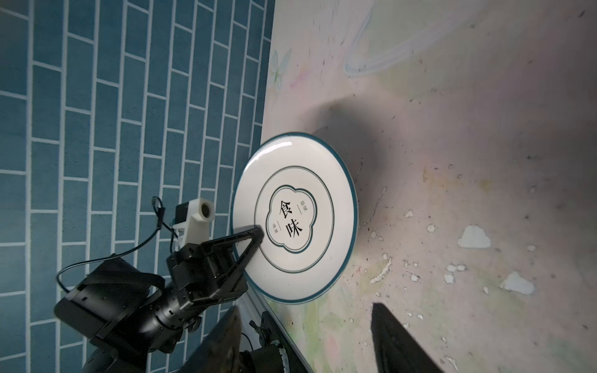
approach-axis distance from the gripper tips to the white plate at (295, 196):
16 centimeters
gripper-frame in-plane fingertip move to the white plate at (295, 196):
1 centimeter left and 3 centimeters down
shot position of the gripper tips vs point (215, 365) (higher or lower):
higher
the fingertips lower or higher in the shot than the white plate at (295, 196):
lower
